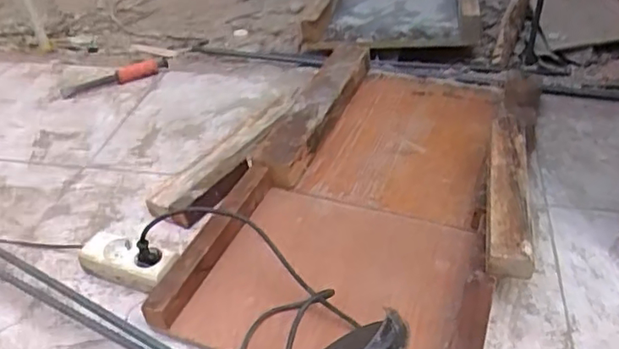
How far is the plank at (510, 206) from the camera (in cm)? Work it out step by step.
Endpoints: (510, 115), (510, 276)
Real size: about 23.4 cm
Apparent size = 276 - 115 = 161 px
Focal length: about 580 px
Distance = focal length * real size / apparent size = 580 * 23.4 / 161 = 84.3 cm
